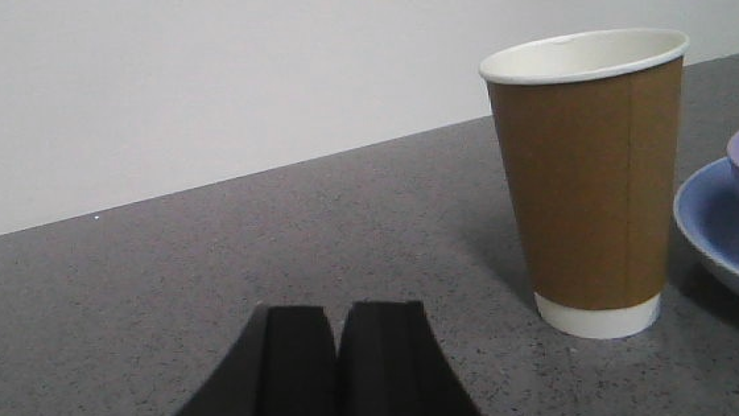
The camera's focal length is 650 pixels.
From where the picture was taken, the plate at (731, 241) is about 343 millimeters away.
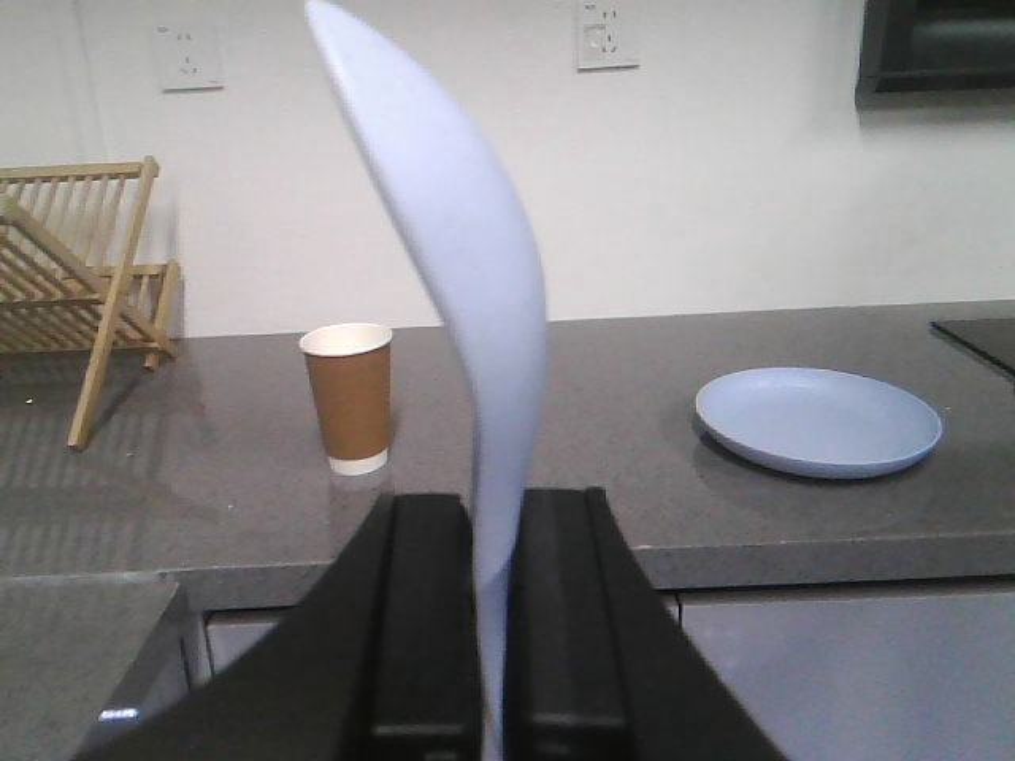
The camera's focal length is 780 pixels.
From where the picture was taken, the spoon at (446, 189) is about 101 millimeters away.
